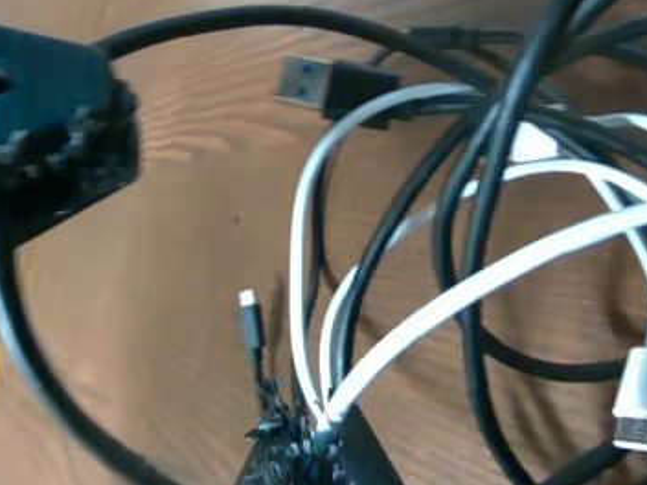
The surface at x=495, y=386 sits 0.181 m from the camera.
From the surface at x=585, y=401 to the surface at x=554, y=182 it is 0.066 m.
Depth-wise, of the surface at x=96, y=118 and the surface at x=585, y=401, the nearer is the surface at x=96, y=118.
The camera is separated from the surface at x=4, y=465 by 0.594 m.
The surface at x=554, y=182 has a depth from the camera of 0.185 m.
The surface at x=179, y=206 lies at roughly 0.418 m from the camera.
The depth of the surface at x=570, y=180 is 0.181 m.
